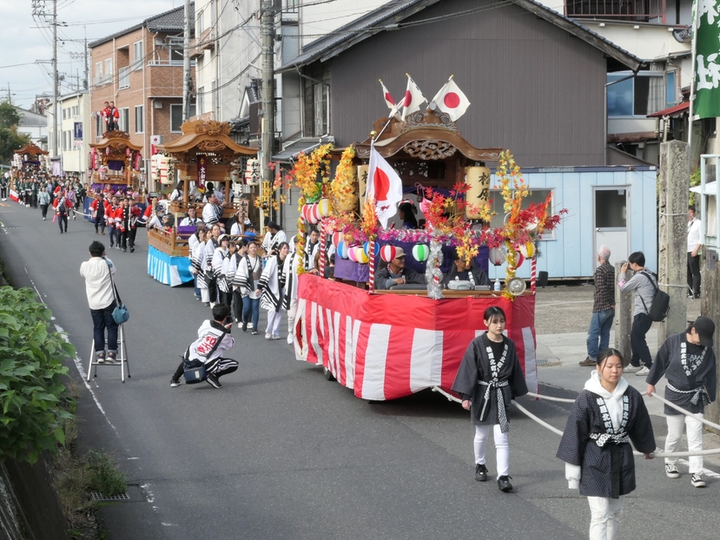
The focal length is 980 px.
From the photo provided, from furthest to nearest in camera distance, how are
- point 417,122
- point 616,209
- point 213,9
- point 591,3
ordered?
point 213,9 > point 591,3 > point 616,209 > point 417,122

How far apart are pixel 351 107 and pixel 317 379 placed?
1427 centimetres

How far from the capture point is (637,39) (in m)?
30.4

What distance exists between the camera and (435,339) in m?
11.3

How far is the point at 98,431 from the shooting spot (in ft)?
36.3

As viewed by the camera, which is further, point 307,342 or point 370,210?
point 307,342

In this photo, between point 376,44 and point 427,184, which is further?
point 376,44

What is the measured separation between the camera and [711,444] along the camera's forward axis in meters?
10.5

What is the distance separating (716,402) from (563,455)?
15.4 ft

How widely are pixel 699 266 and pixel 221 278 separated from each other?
34.4 ft

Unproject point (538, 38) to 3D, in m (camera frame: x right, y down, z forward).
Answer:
(4.96, -6.42, 27.20)

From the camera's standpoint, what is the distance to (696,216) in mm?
22319

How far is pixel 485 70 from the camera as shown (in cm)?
2722

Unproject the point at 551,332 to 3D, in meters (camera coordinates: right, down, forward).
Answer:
(3.54, 1.15, 18.11)

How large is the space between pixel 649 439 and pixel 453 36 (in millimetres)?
21660

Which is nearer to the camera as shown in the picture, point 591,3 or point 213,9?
point 591,3

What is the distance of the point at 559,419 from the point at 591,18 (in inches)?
867

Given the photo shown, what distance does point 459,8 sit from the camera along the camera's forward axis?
88.7 ft

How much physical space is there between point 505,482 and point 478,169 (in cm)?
521

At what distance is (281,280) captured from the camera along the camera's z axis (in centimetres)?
1841

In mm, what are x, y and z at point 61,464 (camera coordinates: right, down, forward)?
(-2812, 1835, 9213)

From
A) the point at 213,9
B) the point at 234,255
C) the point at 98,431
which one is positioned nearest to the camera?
the point at 98,431

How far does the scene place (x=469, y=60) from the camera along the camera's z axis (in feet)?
89.5
